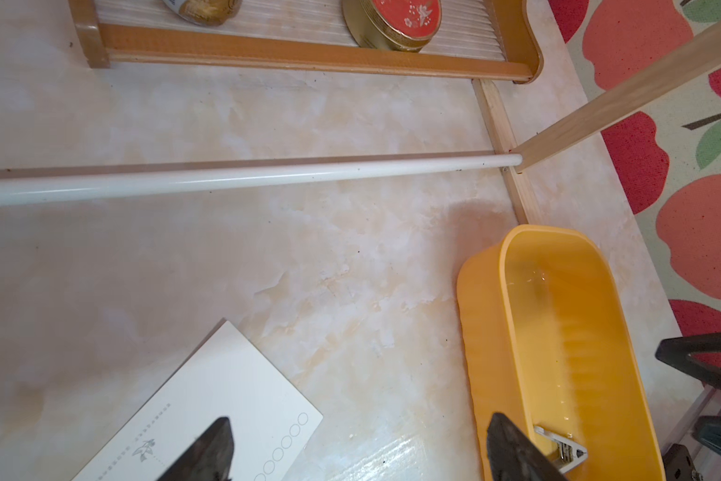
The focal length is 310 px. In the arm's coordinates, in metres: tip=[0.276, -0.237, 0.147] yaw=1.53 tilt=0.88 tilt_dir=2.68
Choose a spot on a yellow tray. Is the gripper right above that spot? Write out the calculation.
Yellow tray: pixel (553, 369)
Spot straight below the gripper: (268, 391)
Gap right in the image ≈ 0.301 m
Gap up in the image ≈ 0.008 m
Image right, in the arm's axes = (cos(yaw), sin(yaw)) = (cos(1.53), sin(1.53)) = (0.041, 0.999)
Image up, in the arm's axes = (-sin(yaw), cos(yaw)) = (-0.999, 0.041)
Move = gap right × image right + gap up × image up = 0.301 × (0.041, 0.999) + 0.008 × (-0.999, 0.041) = (0.004, 0.301) m
New position = tip + move = (0.276, -0.237) + (0.004, 0.301) = (0.280, 0.064) m
Length of the move = √(0.004² + 0.301²) = 0.301 m
Lined up (within 0.02 m)? 0.301 ≥ 0.02, so no
